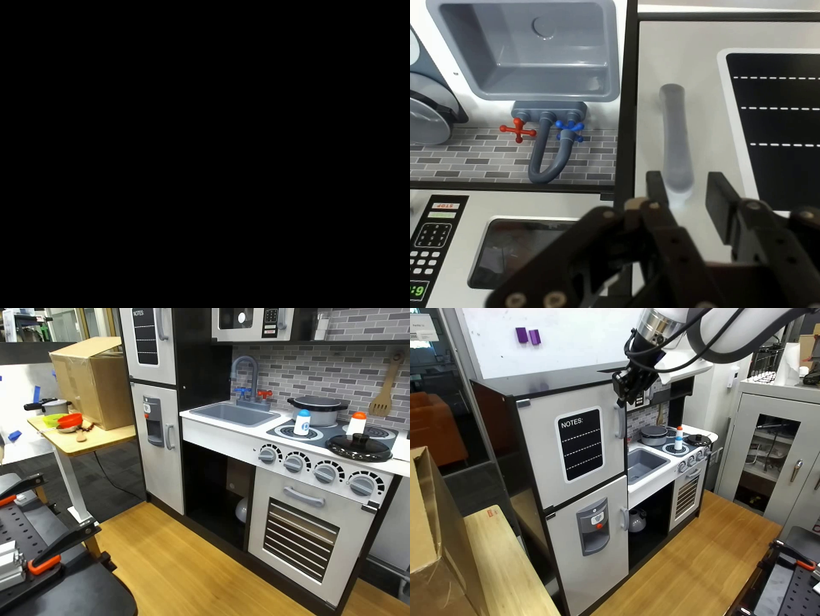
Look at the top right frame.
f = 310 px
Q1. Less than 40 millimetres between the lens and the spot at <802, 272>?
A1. no

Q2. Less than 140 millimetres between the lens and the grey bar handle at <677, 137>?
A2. no

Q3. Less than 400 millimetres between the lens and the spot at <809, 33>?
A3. yes

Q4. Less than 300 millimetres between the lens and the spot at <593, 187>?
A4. no

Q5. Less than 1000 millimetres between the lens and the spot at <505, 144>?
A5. yes

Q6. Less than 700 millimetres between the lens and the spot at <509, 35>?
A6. yes

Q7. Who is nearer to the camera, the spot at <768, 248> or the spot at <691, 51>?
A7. spot at <768, 248>

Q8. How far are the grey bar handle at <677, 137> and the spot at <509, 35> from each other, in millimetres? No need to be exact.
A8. 449

